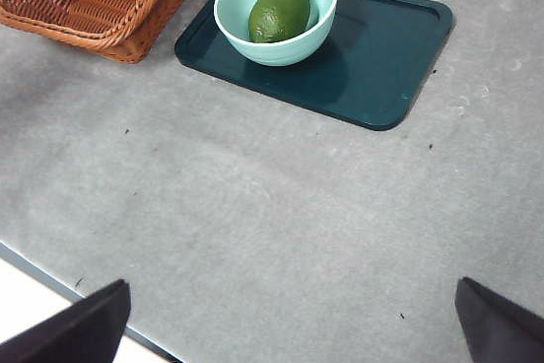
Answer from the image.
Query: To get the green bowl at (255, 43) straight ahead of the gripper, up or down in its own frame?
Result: up
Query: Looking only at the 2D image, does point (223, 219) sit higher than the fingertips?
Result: yes
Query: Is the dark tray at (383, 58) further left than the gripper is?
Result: no
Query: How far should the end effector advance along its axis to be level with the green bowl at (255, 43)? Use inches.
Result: 12.5 in
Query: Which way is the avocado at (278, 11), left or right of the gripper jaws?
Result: left
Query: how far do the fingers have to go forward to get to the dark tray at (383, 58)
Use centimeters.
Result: 35.9 cm
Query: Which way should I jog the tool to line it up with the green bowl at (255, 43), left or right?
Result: left
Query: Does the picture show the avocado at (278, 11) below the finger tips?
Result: no
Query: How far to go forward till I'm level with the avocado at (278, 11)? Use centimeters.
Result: 34.7 cm
